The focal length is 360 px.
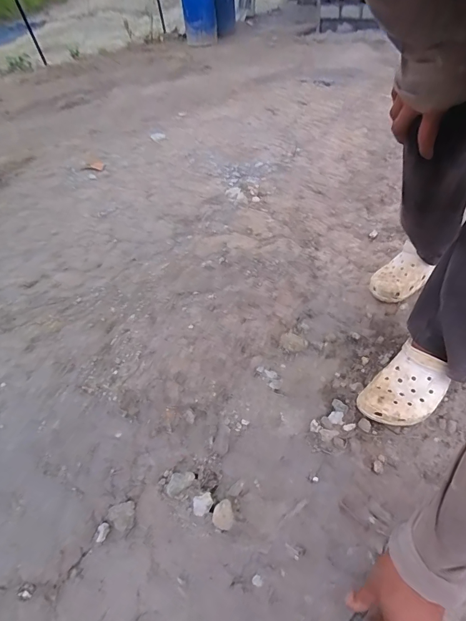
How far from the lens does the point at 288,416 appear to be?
0.684 meters

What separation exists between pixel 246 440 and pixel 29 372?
1.504ft

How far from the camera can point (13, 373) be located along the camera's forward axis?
738 millimetres

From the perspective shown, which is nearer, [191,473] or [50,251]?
[191,473]

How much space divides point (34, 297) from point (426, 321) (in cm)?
87.5

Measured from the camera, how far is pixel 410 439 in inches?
24.14

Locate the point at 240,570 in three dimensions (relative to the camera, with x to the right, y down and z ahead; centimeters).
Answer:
(1.1, 37.6, 49.8)

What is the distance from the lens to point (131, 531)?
21.89 inches

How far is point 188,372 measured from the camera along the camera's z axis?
73.6 centimetres

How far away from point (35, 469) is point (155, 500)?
20.7 cm

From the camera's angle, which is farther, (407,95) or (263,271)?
(263,271)

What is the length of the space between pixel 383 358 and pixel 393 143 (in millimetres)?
1295

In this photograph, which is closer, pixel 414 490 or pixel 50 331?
pixel 414 490

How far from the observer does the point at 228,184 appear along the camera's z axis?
4.251ft

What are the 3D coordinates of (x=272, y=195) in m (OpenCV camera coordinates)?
(0.130, -0.367, 1.213)

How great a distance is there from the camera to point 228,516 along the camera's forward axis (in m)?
0.545

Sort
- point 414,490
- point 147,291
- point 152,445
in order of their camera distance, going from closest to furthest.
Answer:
1. point 414,490
2. point 152,445
3. point 147,291

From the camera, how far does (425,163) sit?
562 millimetres

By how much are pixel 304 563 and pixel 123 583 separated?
10.44 inches

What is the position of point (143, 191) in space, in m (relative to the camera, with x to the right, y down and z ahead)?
(-0.301, -0.399, 1.282)

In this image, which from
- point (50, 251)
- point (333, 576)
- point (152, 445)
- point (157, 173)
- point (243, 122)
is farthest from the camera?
point (243, 122)

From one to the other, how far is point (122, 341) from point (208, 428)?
0.908ft

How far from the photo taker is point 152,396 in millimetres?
705
